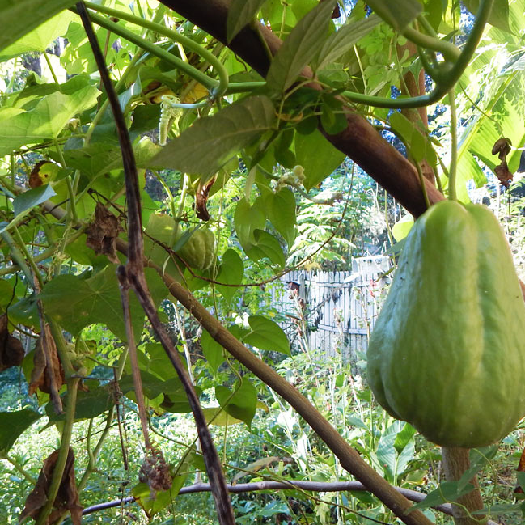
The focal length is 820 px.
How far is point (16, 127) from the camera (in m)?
0.62
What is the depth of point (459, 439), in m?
0.47
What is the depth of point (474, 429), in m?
0.47
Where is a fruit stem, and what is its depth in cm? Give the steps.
Pixel: (453, 146)
Edge pixels: (452, 88), (455, 201)
Size in pixels = √((455 - 452)² + (201 - 88)²) = 113 px
Real size ≈ 7.0 cm
Distance from the camera = focal length × real size / size in pixels = 820 × 7.0 / 113 = 50.8 cm
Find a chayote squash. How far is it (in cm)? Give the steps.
Pixel: (454, 332)
Edge pixels: (451, 201), (456, 446)
Size in pixels = √((456 - 451)² + (446 - 201)²) = 245 px
Real size ≈ 14.4 cm
Distance from the camera = focal length × real size / size in pixels = 820 × 14.4 / 245 = 48.2 cm
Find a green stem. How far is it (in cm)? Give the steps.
Pixel: (257, 83)
Edge pixels: (90, 18), (434, 103)
Size in pixels = √((434 - 90)² + (103 - 18)²) = 354 px
Real size ≈ 21.9 cm
Distance from the camera = focal length × real size / size in pixels = 820 × 21.9 / 354 = 50.7 cm
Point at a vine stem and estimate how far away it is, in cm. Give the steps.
Pixel: (173, 37)
Edge pixels: (87, 2), (228, 76)
Size in pixels = √((228 - 87)² + (76 - 2)²) = 159 px
Real size ≈ 9.8 cm
Distance from the camera = focal length × real size / size in pixels = 820 × 9.8 / 159 = 50.5 cm
